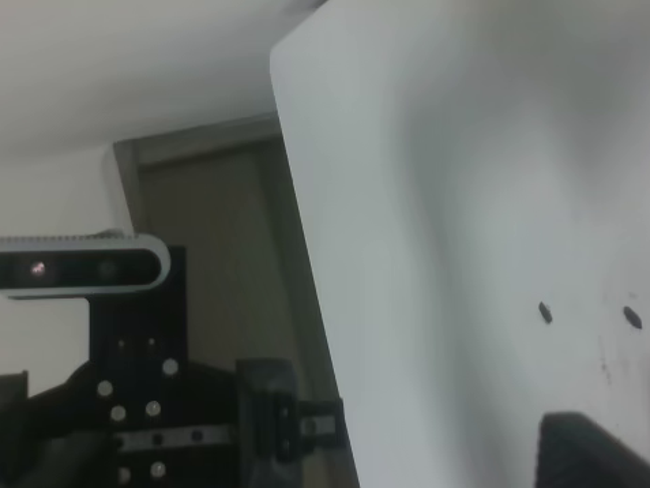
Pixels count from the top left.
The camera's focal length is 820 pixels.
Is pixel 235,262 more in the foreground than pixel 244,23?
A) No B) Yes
A

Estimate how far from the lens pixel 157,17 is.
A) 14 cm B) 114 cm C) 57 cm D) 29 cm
C

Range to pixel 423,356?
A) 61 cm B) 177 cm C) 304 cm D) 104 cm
A

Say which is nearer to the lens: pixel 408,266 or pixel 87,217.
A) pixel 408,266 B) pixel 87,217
A

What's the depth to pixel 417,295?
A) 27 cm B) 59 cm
B

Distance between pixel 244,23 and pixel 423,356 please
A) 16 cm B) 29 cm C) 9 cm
B

